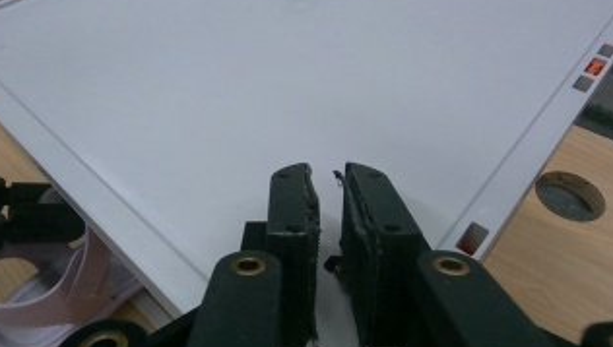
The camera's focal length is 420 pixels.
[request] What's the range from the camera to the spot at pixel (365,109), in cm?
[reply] About 14.5 centimeters from the camera.
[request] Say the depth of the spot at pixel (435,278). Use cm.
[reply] It's roughly 6.6 centimeters from the lens.
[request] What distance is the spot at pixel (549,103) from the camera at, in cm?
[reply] Its depth is about 14.3 centimeters.
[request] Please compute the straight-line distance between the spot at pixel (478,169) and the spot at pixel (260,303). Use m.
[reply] They're about 0.089 meters apart.
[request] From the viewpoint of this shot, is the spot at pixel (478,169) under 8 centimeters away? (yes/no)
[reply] no
